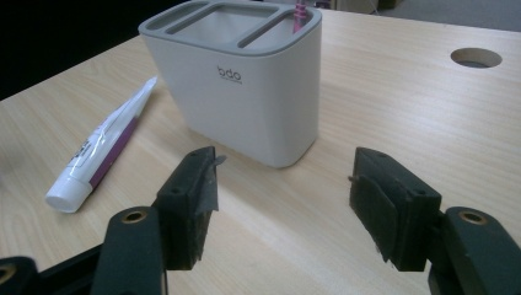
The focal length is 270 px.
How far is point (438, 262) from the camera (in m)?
0.07
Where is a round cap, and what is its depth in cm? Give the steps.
Location: (69, 192)
Endpoints: (56, 208), (77, 181)
Apparent size = sqrt((77 - 56)^2 + (208 - 181)^2) = 34 px
Physical size: about 2.8 cm
Depth = focal length * physical size / apparent size = 270 * 2.8 / 34 = 22.2 cm
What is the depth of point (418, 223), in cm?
6.9
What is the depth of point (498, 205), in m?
0.19
